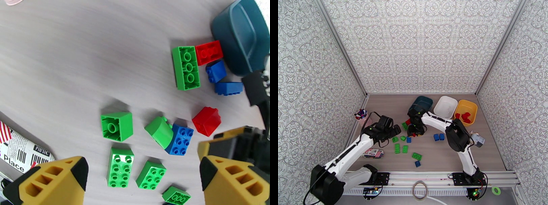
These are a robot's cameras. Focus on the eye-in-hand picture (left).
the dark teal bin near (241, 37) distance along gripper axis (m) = 0.26
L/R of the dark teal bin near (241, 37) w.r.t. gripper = right
